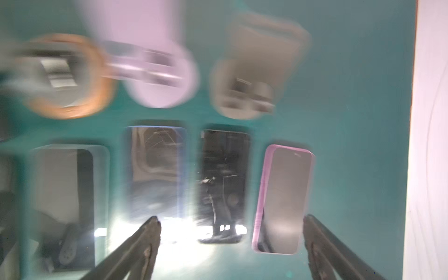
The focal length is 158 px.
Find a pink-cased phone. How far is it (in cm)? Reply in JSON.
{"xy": [283, 198], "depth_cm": 24.1}
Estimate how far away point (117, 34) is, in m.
0.204
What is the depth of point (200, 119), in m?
0.221
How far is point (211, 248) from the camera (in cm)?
22.5
